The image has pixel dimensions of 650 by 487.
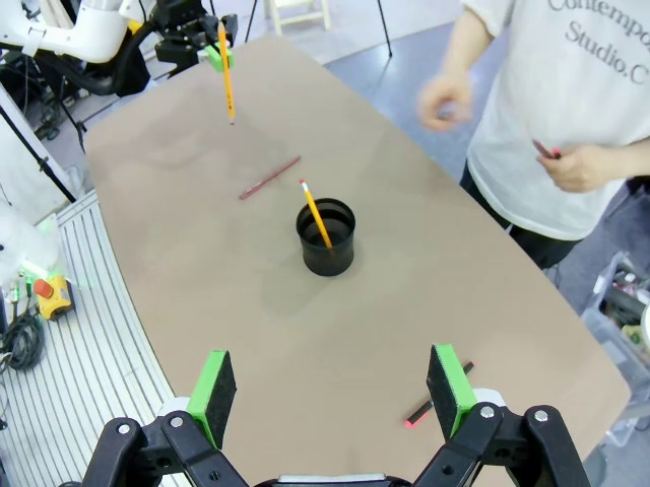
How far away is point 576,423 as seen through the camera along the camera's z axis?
443mm

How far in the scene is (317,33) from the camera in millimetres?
2510

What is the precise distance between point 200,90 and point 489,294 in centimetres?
78.2

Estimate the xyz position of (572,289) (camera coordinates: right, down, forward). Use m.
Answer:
(1.184, 0.172, 1.490)

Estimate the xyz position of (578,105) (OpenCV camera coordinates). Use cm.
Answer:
(38.7, -22.8, 43.7)

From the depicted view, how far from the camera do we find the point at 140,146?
2.425 ft

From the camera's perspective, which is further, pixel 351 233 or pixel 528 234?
pixel 528 234

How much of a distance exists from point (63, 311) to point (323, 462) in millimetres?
675

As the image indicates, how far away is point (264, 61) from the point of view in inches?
33.47

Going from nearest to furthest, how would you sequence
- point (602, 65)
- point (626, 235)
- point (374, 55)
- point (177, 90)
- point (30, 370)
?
point (602, 65), point (30, 370), point (177, 90), point (626, 235), point (374, 55)

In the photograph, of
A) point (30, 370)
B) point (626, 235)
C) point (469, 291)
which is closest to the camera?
point (469, 291)

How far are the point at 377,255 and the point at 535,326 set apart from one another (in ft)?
0.949

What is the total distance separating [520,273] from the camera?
56.4 centimetres

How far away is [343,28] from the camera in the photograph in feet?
8.299

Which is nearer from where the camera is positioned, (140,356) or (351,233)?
(351,233)

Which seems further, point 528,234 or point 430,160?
point 528,234

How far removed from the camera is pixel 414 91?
2.150 m

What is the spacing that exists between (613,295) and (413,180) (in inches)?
50.80

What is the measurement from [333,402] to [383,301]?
16.9cm

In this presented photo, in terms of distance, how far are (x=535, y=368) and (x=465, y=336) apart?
13.1cm

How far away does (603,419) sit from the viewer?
1.436 feet

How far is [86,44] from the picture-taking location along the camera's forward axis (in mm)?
437

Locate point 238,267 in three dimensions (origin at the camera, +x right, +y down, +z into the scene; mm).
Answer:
(-144, 22, 596)
